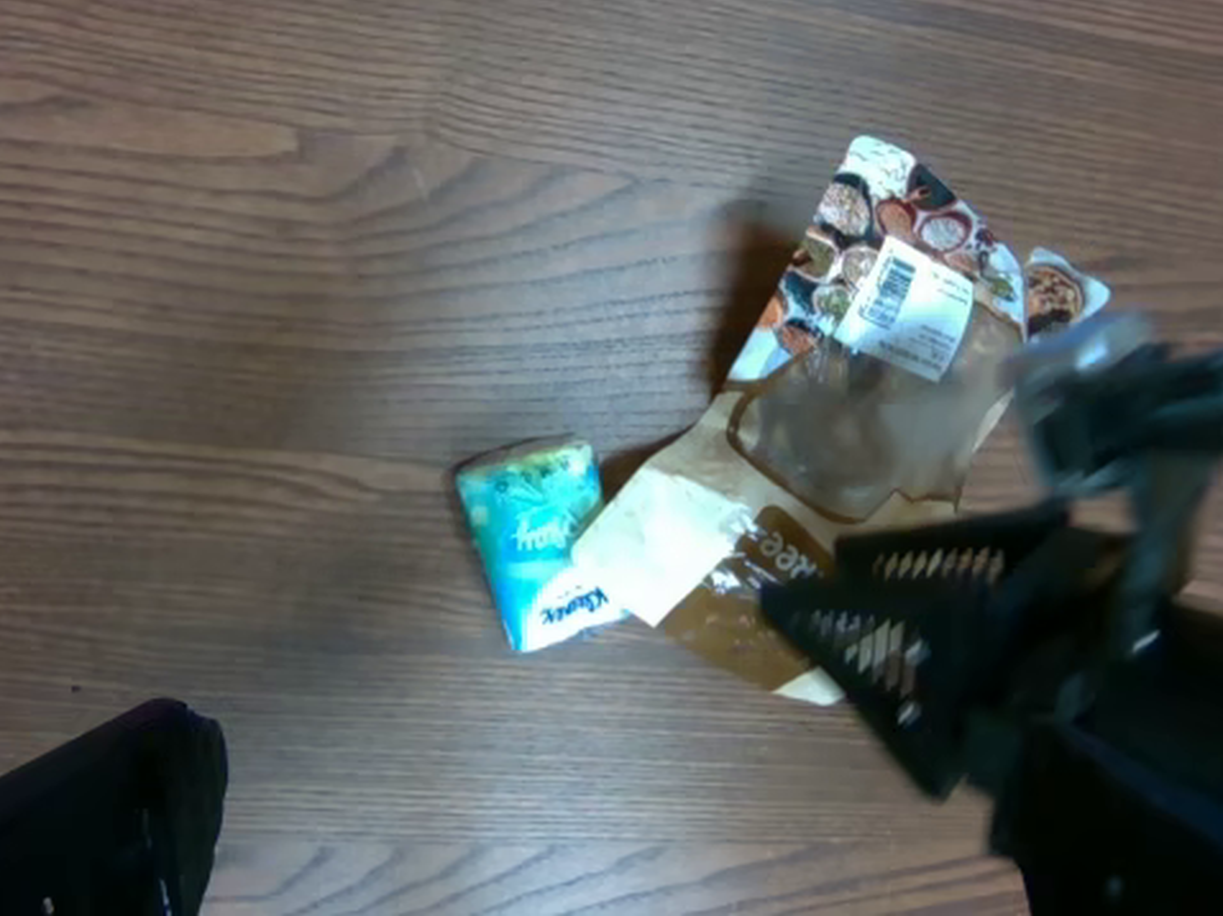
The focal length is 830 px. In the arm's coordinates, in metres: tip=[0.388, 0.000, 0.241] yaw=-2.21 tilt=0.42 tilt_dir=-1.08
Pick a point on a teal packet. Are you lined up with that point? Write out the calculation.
Teal packet: at (528, 484)
Where the gripper would land: (495, 506)
Offset right in the picture ≈ 0.012 m
Offset up in the picture ≈ 0.008 m
Picture right, in the arm's axes = (cos(yaw), sin(yaw)) = (cos(-2.21), sin(-2.21)) = (-0.597, -0.803)
Picture up, in the arm's axes = (-sin(yaw), cos(yaw)) = (0.803, -0.597)
Move = offset right * picture right + offset up * picture up = 0.012 * (-0.597, -0.803) + 0.008 * (0.803, -0.597) = (-0.001, -0.014) m
New position = tip + move = (0.388, 0.000) + (-0.001, -0.014) = (0.387, -0.014) m
Distance to move = sqrt((-0.001)^2 + (-0.014)^2) = 0.014 m
Lined up (within 0.02 m)? 0.014 < 0.02, so yes
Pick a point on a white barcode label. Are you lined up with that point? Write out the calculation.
White barcode label: at (901, 326)
Where the gripper would land: (495, 506)
Offset right in the picture ≈ 0.141 m
Offset up in the picture ≈ 0.066 m
Picture right, in the arm's axes = (cos(yaw), sin(yaw)) = (cos(-2.21), sin(-2.21)) = (-0.597, -0.803)
Picture up, in the arm's axes = (-sin(yaw), cos(yaw)) = (0.803, -0.597)
Move = offset right * picture right + offset up * picture up = 0.141 * (-0.597, -0.803) + 0.066 * (0.803, -0.597) = (-0.031, -0.153) m
New position = tip + move = (0.388, 0.000) + (-0.031, -0.153) = (0.357, -0.153) m
Distance to move = sqrt((-0.031)^2 + (-0.153)^2) = 0.156 m
Lined up (within 0.02 m)? 0.156 >= 0.02, so no
